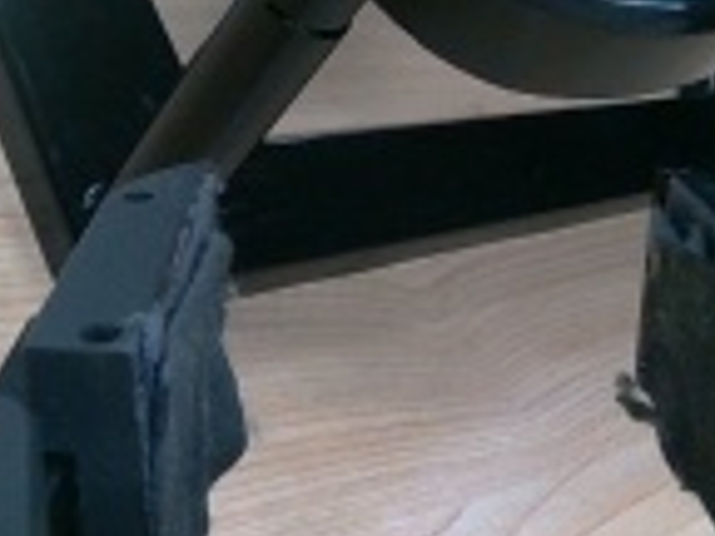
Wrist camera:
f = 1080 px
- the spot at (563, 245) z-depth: 28.0 cm
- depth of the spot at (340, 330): 22.6 cm
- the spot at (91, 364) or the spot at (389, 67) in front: the spot at (91, 364)
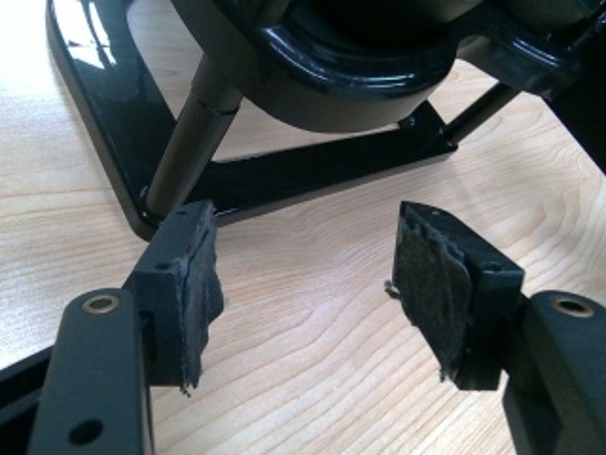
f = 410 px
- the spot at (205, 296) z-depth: 9.3 cm
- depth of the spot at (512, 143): 43.1 cm
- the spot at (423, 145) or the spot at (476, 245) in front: the spot at (476, 245)
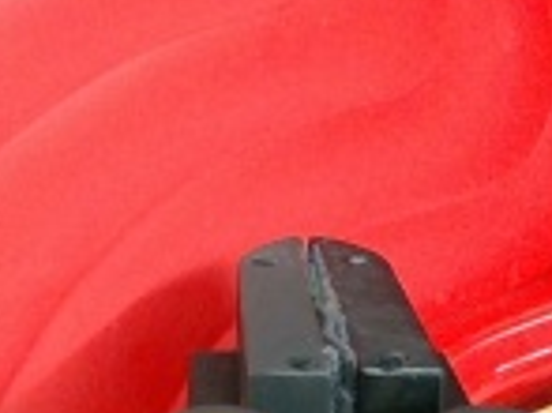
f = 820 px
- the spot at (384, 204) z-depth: 14.9 cm
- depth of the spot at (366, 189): 15.0 cm
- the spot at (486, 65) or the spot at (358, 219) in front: the spot at (358, 219)
